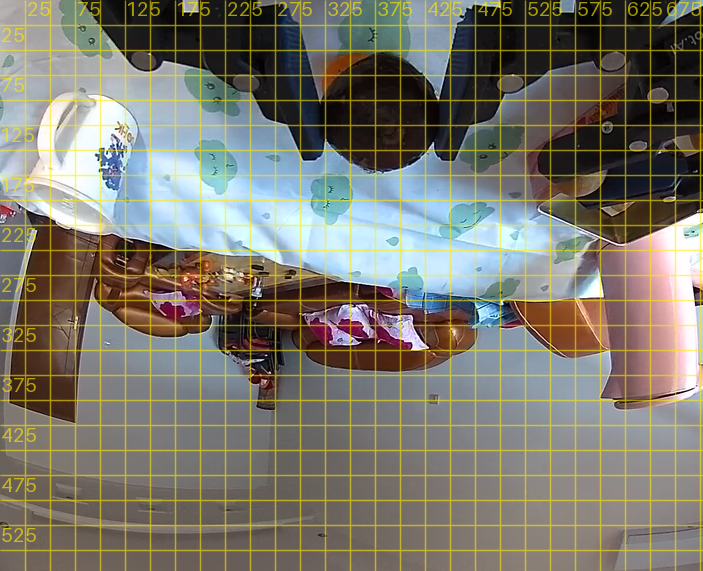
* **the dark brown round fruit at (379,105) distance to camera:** 0.3 feet
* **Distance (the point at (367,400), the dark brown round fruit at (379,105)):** 11.6 feet
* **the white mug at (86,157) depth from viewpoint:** 0.7 feet
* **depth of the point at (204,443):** 12.6 feet
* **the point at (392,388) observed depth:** 10.6 feet
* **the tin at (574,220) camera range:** 0.9 feet
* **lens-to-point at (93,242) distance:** 10.4 feet
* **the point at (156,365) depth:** 11.8 feet
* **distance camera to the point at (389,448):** 10.2 feet
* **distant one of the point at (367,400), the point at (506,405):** The point at (367,400)
